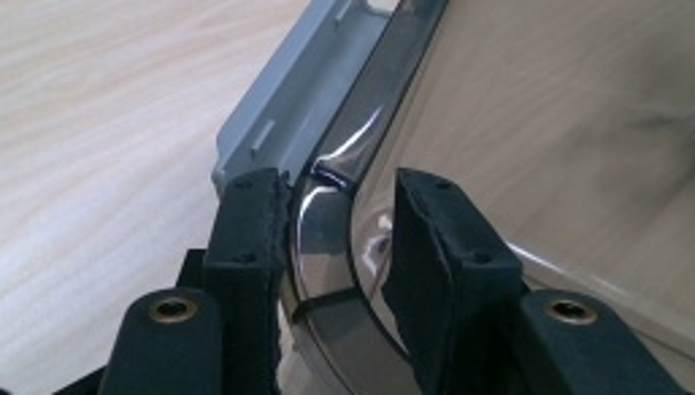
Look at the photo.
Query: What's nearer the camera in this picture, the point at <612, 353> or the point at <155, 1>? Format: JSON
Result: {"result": "point at <612, 353>"}
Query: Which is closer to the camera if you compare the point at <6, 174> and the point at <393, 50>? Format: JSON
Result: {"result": "point at <393, 50>"}
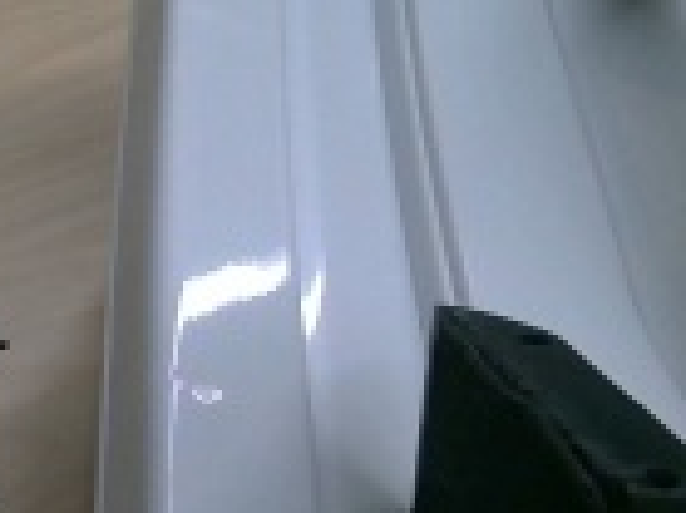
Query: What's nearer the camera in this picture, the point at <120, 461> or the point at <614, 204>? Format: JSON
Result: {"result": "point at <120, 461>"}
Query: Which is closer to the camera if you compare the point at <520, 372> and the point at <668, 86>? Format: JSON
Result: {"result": "point at <520, 372>"}
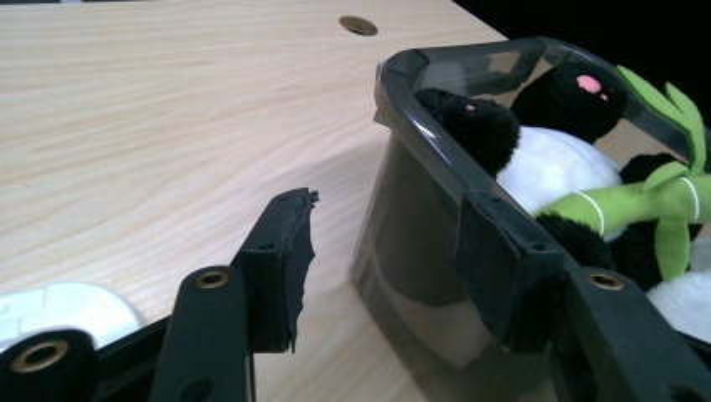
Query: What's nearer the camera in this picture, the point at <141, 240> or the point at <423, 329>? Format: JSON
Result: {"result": "point at <423, 329>"}
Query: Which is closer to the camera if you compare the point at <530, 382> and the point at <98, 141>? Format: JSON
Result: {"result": "point at <530, 382>"}
